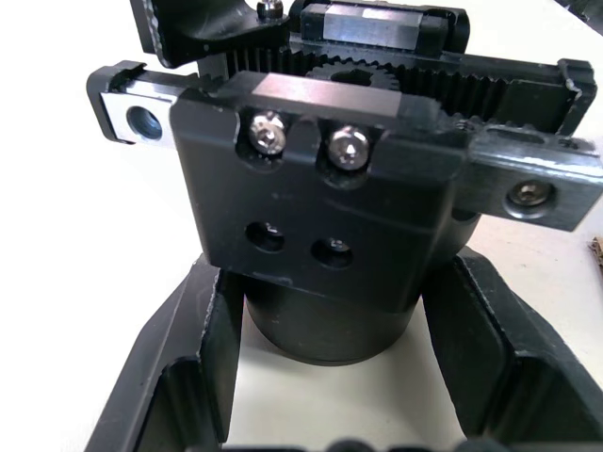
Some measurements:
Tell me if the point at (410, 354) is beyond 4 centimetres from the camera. Yes
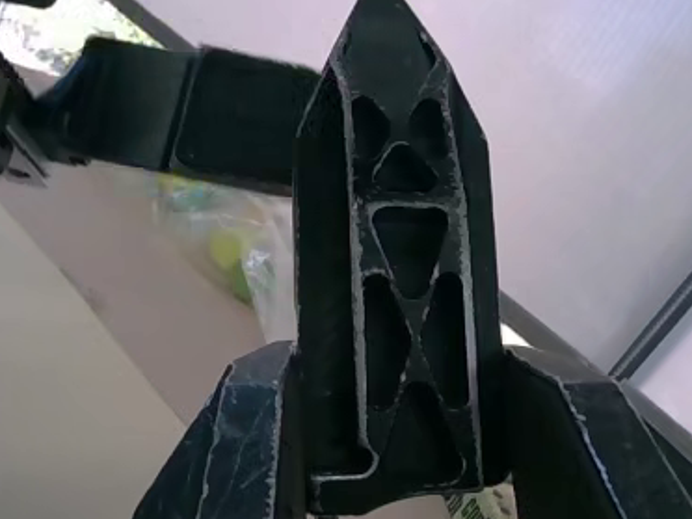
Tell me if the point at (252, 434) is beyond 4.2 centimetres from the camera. Yes
